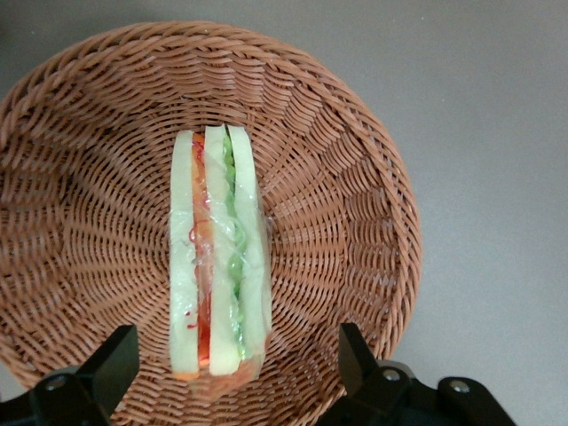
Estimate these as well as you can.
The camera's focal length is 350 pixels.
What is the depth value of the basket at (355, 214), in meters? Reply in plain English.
That's 0.253 m.
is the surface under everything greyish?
yes, the surface is a plain grey.
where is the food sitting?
in the wicker basket
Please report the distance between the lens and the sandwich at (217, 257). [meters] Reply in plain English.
Maybe 0.167 m.
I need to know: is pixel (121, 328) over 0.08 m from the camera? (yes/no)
yes
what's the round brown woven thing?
it's a wicker basket.
